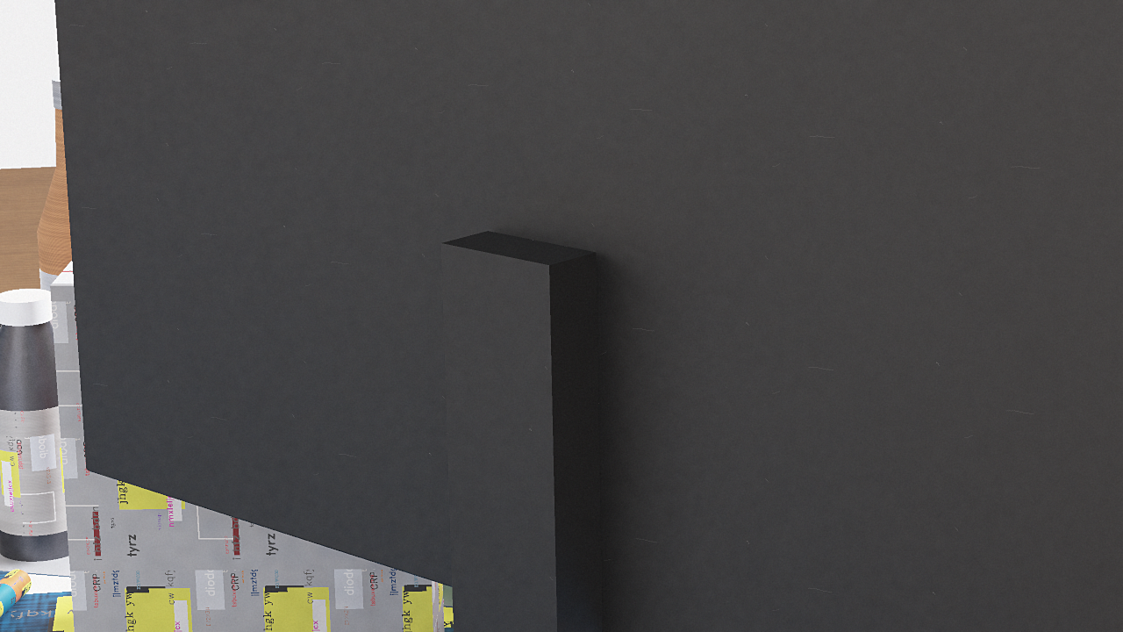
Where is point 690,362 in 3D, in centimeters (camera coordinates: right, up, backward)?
(4.6, -1.7, -99.2)

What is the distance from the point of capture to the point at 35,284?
16.486ft

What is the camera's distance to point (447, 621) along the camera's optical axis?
1.424m

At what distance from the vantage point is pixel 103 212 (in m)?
1.211

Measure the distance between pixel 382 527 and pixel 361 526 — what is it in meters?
0.012

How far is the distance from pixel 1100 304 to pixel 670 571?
0.728ft

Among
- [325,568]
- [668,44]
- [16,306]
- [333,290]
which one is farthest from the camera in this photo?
[16,306]

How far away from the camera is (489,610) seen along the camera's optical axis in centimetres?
105.2

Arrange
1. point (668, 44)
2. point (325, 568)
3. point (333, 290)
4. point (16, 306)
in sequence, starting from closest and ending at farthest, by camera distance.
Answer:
1. point (668, 44)
2. point (333, 290)
3. point (325, 568)
4. point (16, 306)

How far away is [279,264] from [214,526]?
21.7 cm

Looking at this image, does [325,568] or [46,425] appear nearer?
[325,568]

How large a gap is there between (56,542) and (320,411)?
433 millimetres

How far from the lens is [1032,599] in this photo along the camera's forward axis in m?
0.909

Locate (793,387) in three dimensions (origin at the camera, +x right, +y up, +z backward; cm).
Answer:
(8.1, -2.5, -96.1)

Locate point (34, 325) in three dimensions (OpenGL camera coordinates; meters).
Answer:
(-0.285, -0.005, -1.500)

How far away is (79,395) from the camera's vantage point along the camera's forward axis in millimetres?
1297

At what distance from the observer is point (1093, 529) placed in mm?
887

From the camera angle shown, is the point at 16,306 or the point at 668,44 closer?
the point at 668,44

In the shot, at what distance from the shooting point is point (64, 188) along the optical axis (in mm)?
1668

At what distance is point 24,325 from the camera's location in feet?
4.908

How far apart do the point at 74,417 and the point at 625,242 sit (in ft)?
1.304

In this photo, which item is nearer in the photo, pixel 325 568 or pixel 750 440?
pixel 750 440

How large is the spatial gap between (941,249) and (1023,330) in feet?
0.128
